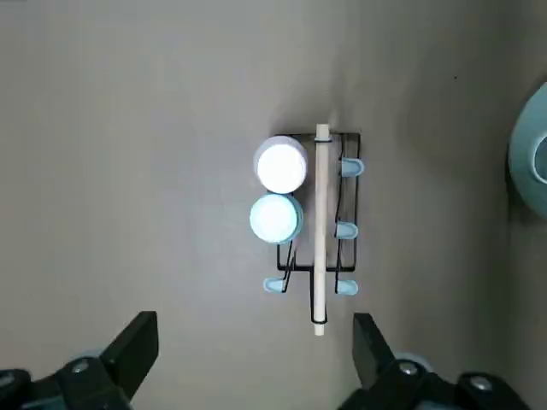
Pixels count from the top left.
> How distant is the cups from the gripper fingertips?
9.4 inches
